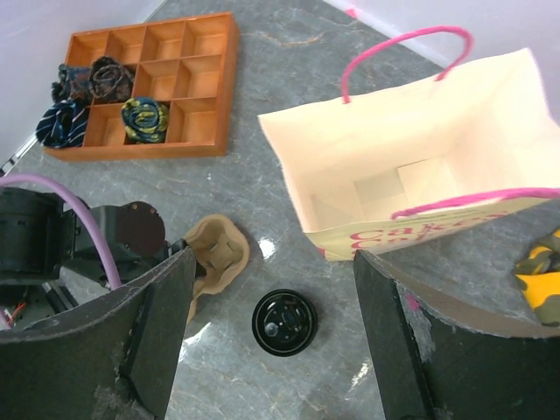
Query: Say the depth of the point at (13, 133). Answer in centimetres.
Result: 73.7 centimetres
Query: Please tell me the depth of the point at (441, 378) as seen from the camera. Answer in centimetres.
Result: 7.2 centimetres
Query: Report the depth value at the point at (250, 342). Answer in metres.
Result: 0.513 metres
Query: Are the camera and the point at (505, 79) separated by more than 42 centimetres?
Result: no
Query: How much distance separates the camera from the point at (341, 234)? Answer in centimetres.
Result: 28.5 centimetres
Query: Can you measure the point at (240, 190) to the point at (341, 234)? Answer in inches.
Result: 12.5 inches
